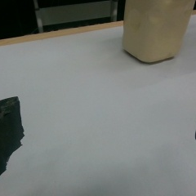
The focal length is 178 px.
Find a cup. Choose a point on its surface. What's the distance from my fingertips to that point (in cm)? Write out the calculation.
Where the fingertips would meet: at (107, 110), depth ≈ 11.4 cm
Cup: at (156, 28), depth ≈ 25.4 cm
Ahead = object depth - fingertip depth = 25.4 - 11.4 = 14.0 cm
Right of the fingertips ≈ 8.3 cm
Down from the fingertips ≈ -10.9 cm
Total distance = √(ahead² + right² + down²) = √(14.0² + 8.3² + (-10.9)²) = 19.6 cm
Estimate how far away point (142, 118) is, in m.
0.203
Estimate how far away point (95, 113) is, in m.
0.210
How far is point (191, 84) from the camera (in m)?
0.254
